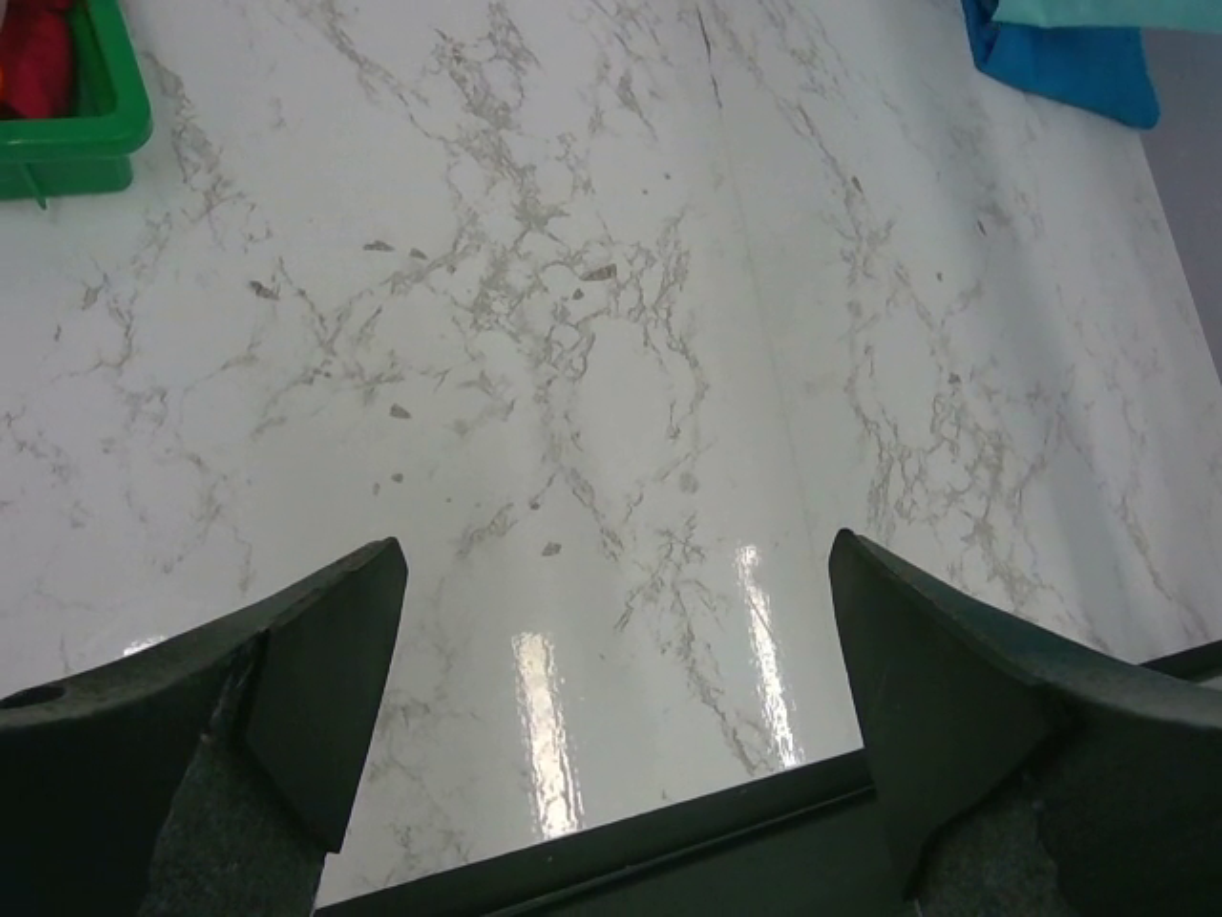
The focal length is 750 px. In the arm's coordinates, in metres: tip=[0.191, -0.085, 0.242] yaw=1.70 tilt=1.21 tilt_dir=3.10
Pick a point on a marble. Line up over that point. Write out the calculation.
Marble: at (604, 300)
Going straight down, the gripper lands at: (421, 632)
Offset right in the picture ≈ 0.092 m
Offset up in the picture ≈ 0.193 m
Picture right, in the arm's axes = (cos(yaw), sin(yaw)) = (cos(1.70), sin(1.70)) = (-0.129, 0.992)
Picture up, in the arm's axes = (-sin(yaw), cos(yaw)) = (-0.992, -0.129)
Move = offset right × picture right + offset up × picture up = 0.092 × (-0.129, 0.992) + 0.193 × (-0.992, -0.129) = (-0.203, 0.066) m
Goal = tip + move = (0.191, -0.085) + (-0.203, 0.066) = (-0.012, -0.019) m
Length of the move = √((-0.203)² + 0.066²) = 0.213 m
Lined up to begin with (within 0.02 m)? 0.213 ≥ 0.02, so no
